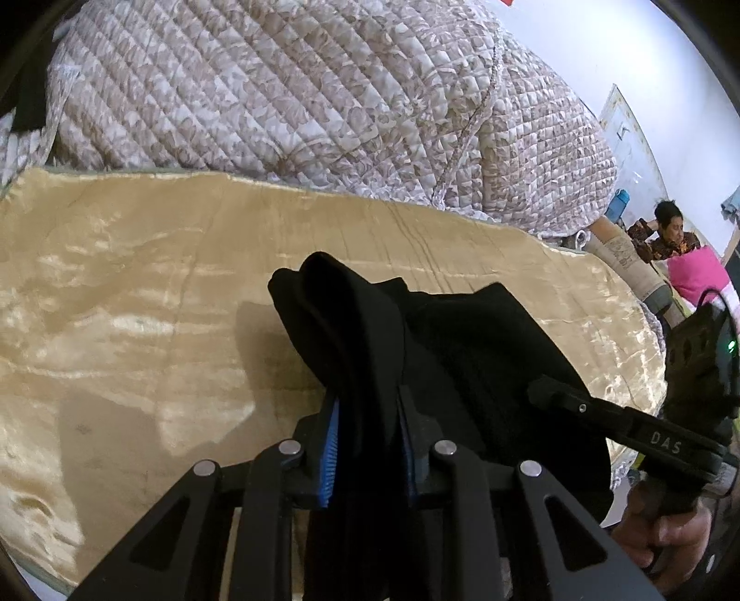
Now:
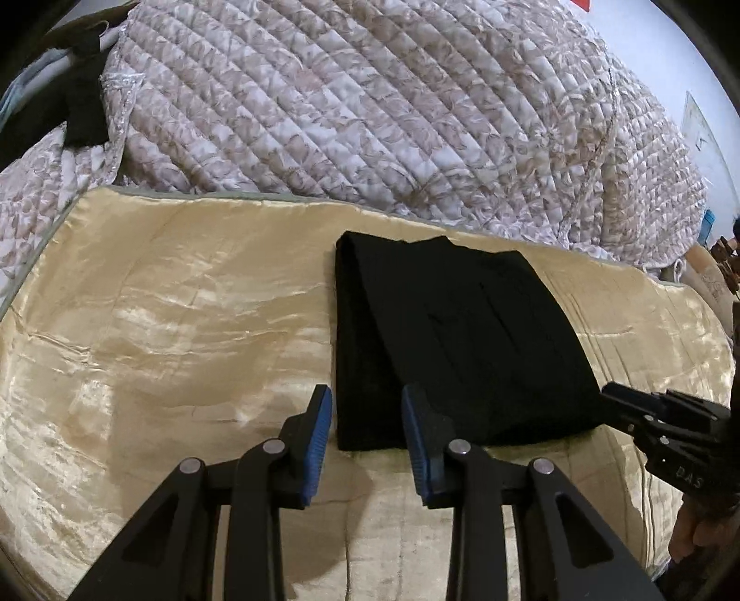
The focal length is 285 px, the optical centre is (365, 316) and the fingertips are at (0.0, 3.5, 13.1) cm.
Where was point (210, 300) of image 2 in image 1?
[103, 255]
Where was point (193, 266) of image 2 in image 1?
[95, 232]
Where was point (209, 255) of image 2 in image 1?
[108, 222]
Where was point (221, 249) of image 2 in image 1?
[118, 215]
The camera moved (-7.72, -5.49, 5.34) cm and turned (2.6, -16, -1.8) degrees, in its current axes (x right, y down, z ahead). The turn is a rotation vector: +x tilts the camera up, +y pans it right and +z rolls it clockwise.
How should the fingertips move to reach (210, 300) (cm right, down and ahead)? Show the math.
In image 1: (103, 255)
Lens distortion: too large to triangulate
Depth ≈ 21.8 cm
Right of the camera ≈ -13.3 cm
Down from the camera ≈ -1.4 cm
From the fingertips = (right, down, depth) - fingertips = (-13.3, -1.4, 21.8) - (0.0, 3.5, 13.1) = (-13.3, -4.9, 8.7) cm
Between the fingers? no
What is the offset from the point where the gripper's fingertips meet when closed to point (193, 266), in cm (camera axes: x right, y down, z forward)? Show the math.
In image 1: (95, 232)
Lens distortion: too large to triangulate
Depth ≈ 23.4 cm
Right of the camera ≈ -16.5 cm
Down from the camera ≈ -4.8 cm
From the fingertips = (right, down, depth) - fingertips = (-16.5, -4.8, 23.4) - (0.0, 3.5, 13.1) = (-16.5, -8.3, 10.3) cm
Between the fingers? no
